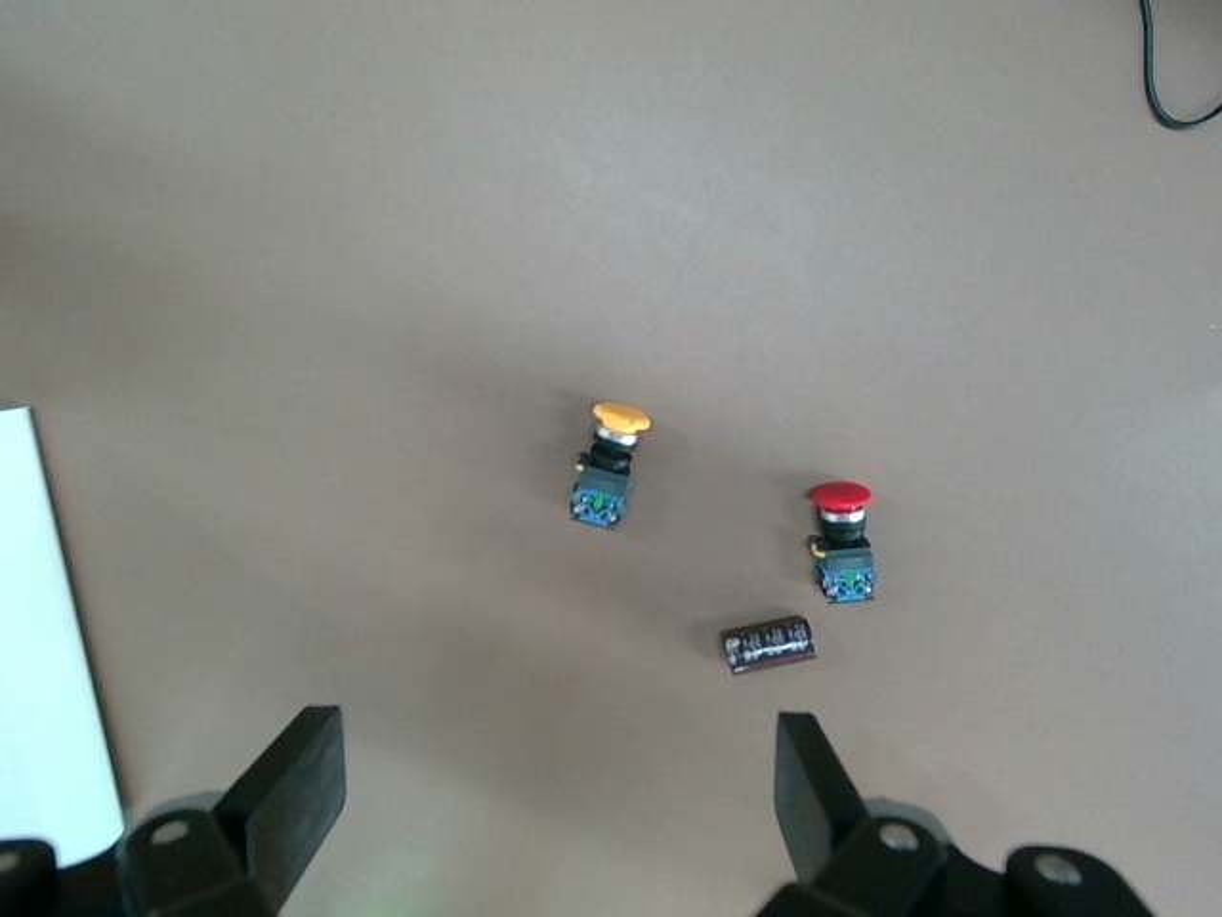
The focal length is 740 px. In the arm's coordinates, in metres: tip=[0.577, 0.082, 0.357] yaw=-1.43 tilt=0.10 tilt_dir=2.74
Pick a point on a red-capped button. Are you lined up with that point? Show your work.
Red-capped button: pixel (842, 495)
Going straight down, the gripper lands at: (618, 452)
Error right in the picture: about 0.149 m
Error up in the picture: about -0.031 m
Picture right, in the arm's axes = (cos(yaw), sin(yaw)) = (cos(-1.43), sin(-1.43)) = (0.140, -0.990)
Picture up, in the arm's axes = (-sin(yaw), cos(yaw)) = (0.990, 0.140)
Move = error right * picture right + error up * picture up = 0.149 * (0.140, -0.990) + (-0.031) * (0.990, 0.140) = (-0.010, -0.152) m
New position = tip + move = (0.577, 0.082) + (-0.010, -0.152) = (0.567, -0.070) m
Distance to move = sqrt((-0.010)^2 + (-0.152)^2) = 0.152 m
Lined up (within 0.02 m)? 0.152 >= 0.02, so no
